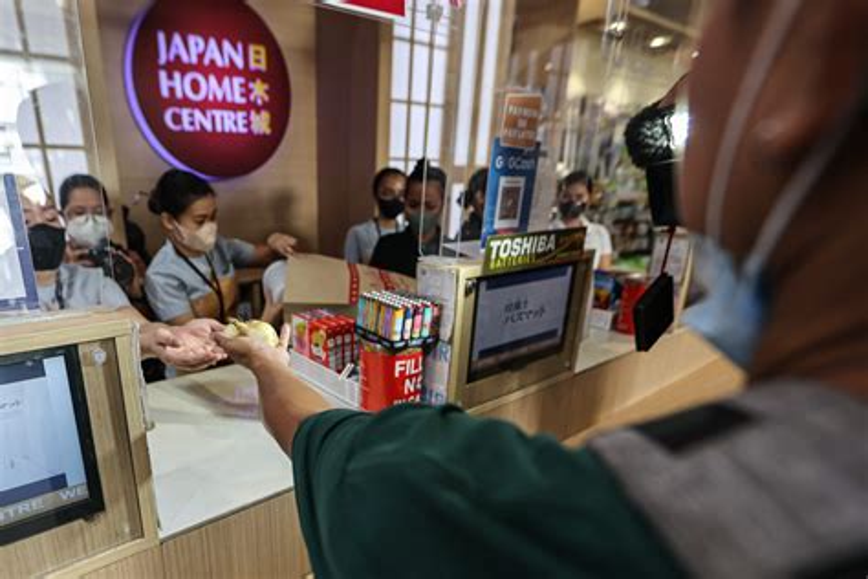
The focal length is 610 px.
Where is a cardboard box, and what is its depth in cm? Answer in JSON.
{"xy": [334, 284], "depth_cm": 147.3}
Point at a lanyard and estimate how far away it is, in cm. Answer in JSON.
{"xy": [209, 283], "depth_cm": 187.9}
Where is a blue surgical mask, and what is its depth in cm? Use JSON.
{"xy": [727, 303], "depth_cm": 56.5}
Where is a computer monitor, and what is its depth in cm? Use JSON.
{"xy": [519, 319], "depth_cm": 140.0}
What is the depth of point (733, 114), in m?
0.512
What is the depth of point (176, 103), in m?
2.317
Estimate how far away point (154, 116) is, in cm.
228.0
